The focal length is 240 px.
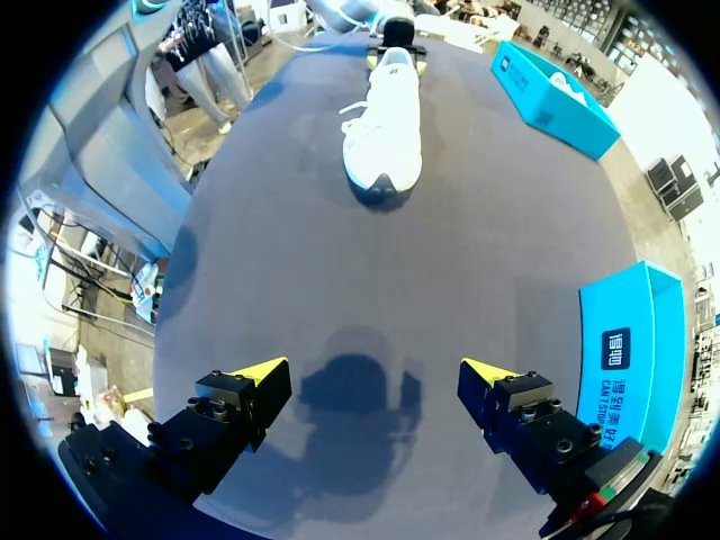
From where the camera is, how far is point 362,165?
0.248 m

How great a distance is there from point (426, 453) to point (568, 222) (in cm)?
43.0

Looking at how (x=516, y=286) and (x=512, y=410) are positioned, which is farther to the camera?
(x=516, y=286)

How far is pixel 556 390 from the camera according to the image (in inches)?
9.12

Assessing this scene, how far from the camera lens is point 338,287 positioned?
0.262 m

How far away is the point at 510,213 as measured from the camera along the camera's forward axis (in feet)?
1.006

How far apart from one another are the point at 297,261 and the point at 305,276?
21 millimetres

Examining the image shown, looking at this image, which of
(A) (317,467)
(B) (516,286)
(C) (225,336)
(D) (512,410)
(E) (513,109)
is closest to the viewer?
(D) (512,410)

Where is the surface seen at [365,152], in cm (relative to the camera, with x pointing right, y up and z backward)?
(-1.2, 14.2, -24.5)

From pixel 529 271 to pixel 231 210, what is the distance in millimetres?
429

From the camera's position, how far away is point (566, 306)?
268mm

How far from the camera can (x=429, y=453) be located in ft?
0.690

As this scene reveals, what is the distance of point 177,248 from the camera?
10.35 inches

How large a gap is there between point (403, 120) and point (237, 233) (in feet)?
0.847

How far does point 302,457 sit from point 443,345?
210mm

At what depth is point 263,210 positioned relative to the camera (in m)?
0.286

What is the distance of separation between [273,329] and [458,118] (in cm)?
47.6

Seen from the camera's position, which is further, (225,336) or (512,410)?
(225,336)

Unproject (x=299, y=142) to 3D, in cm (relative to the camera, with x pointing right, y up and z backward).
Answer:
(-12.3, 21.8, -32.6)

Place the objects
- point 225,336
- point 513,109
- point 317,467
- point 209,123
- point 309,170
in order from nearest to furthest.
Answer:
point 317,467 → point 225,336 → point 309,170 → point 513,109 → point 209,123

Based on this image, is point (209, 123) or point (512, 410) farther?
point (209, 123)

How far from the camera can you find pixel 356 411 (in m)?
0.224

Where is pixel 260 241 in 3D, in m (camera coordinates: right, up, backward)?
(-0.146, 0.045, -0.273)
